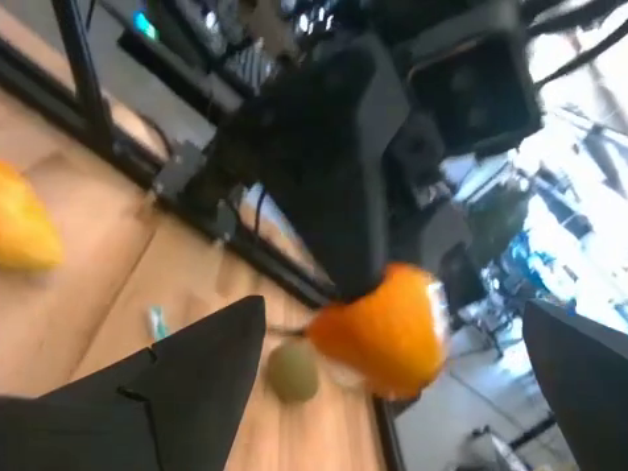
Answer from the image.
the olive-green oval fruit at (290, 367) grasp width: 0.057 m
camera-to-olive-green oval fruit at (290, 367) distance: 0.483 m
the orange fruit at (381, 334) span across: 0.024 m
the orange fruit at (381, 334) to the olive-green oval fruit at (290, 367) dist: 0.415 m
range to the orange fruit at (381, 334): 0.095 m
